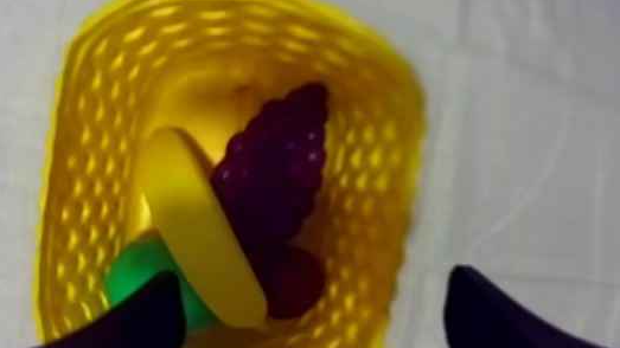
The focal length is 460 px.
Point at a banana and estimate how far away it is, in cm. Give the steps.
Position in the image: (202, 238)
Opposite edges: (167, 246), (227, 220)
Span in pixels = sqrt((227 - 167)^2 + (246 - 220)^2) = 65 px
Physical span: about 3.5 cm
Depth = focal length * physical span / span in pixels = 460 * 3.5 / 65 = 24.8 cm
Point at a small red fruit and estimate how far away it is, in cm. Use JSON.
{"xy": [295, 287], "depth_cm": 26.9}
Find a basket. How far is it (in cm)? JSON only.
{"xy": [396, 114], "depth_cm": 24.1}
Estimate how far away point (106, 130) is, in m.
0.229
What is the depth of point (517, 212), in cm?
34.3
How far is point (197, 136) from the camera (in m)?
0.288
